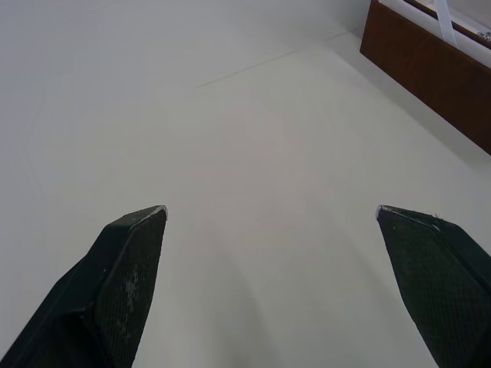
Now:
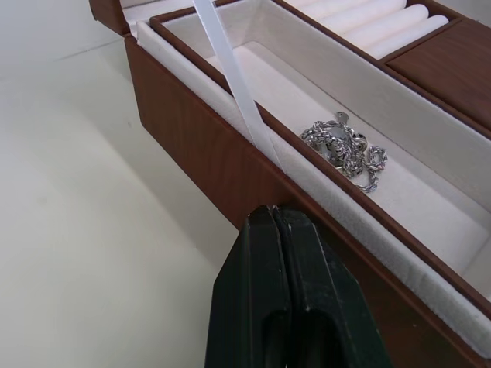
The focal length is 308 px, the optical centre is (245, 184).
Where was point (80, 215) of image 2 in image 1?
[339, 88]
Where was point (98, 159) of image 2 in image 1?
[342, 68]
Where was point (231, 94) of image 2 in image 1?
[434, 17]
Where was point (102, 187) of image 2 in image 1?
[346, 79]
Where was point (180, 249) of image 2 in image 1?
[389, 103]
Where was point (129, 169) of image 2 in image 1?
[358, 72]
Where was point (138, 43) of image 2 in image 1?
[381, 4]
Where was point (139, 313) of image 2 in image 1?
[373, 121]
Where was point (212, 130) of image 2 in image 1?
[420, 37]
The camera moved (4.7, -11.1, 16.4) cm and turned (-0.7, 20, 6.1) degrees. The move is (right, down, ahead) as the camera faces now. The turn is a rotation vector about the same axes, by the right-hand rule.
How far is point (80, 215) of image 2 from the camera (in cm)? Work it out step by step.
In image 1: (339, 88)
Lens distortion: small
With the camera's turn undone = (339, 88) rotated by (0.7, -20, -6.1) degrees = (219, 84)
Parallax in x = 219 - 80 = 139 px
Pixels from centre = 219 - 245 = -26 px
Depth = (focal length · move right - pixels from centre · move ahead) / parallax = (308 · 4.7 - (-26) · 16.4) / 139 = (1447.6 - (-426.4)) / 139 = 1874 / 139 = 13.5 cm
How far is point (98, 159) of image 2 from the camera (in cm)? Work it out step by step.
In image 1: (342, 68)
Lens distortion: small
With the camera's turn undone = (342, 68) rotated by (0.7, -20, -6.1) degrees = (219, 65)
Parallax in x = 219 - 98 = 121 px
Pixels from centre = 219 - 245 = -26 px
Depth = (focal length · move right - pixels from centre · move ahead) / parallax = (308 · 4.7 - (-26) · 16.4) / 121 = (1447.6 - (-426.4)) / 121 = 1874 / 121 = 15.5 cm
